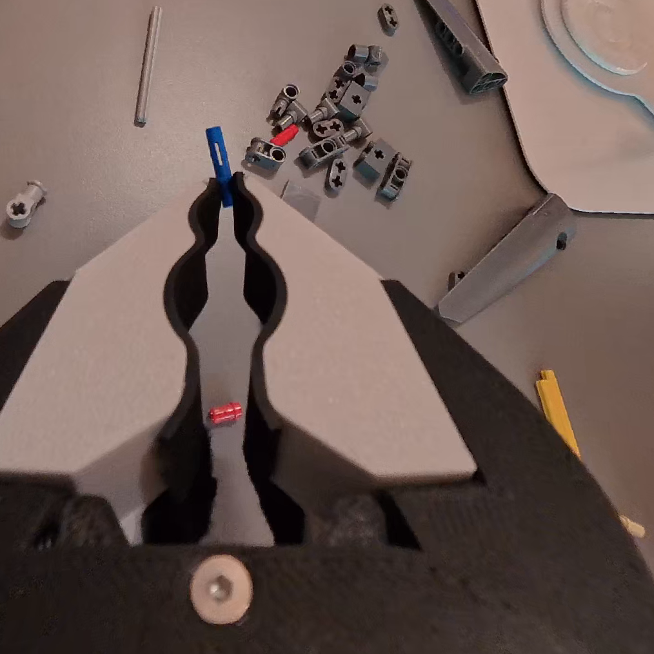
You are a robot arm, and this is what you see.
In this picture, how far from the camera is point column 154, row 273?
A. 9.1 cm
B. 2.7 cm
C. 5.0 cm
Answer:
A. 9.1 cm
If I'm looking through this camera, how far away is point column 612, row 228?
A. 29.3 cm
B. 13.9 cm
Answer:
A. 29.3 cm
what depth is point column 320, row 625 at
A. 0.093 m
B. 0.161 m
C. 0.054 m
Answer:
C. 0.054 m
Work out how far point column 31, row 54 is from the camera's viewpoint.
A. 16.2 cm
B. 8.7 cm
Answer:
A. 16.2 cm
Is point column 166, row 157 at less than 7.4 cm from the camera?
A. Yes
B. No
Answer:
B. No
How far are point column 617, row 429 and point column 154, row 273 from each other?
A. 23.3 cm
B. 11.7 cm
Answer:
A. 23.3 cm
